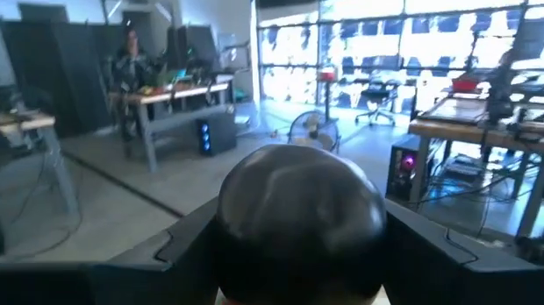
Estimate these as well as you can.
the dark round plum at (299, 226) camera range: 0.07 meters
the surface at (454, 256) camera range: 0.06 meters
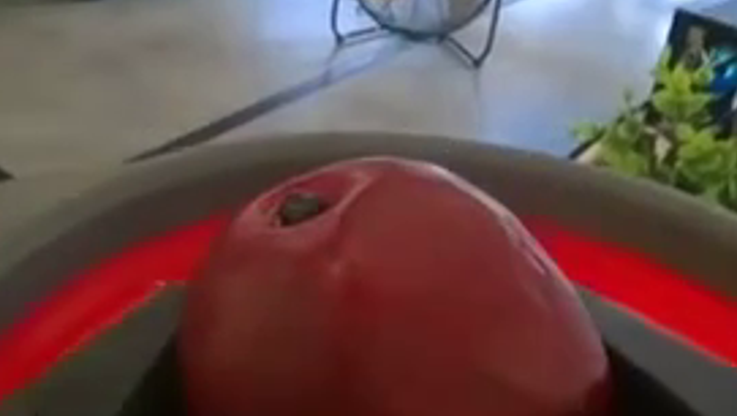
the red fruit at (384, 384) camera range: 0.08 meters
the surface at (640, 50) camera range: 3.31 meters
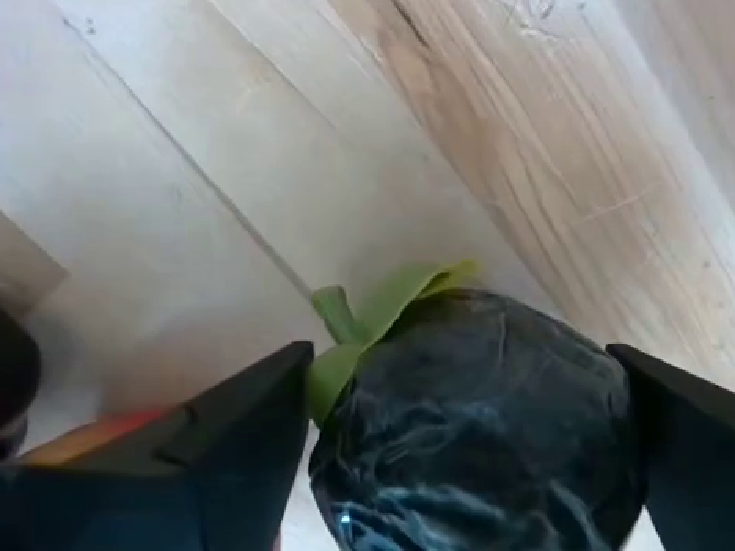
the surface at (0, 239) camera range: 0.13 meters
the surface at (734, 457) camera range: 0.06 meters
